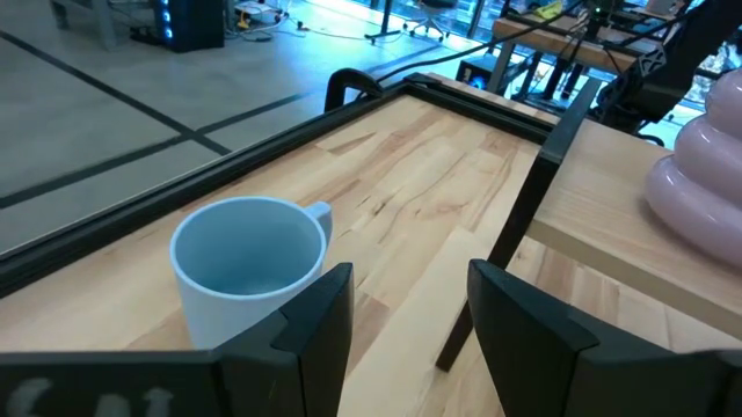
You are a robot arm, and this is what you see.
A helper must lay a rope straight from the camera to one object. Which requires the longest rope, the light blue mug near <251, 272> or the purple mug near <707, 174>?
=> the light blue mug
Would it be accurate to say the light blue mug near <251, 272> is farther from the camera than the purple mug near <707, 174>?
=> yes
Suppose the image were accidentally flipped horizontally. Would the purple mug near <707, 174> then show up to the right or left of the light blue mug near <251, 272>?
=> left
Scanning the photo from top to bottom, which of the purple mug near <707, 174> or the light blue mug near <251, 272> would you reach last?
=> the light blue mug
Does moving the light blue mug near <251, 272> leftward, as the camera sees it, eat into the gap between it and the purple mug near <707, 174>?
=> no
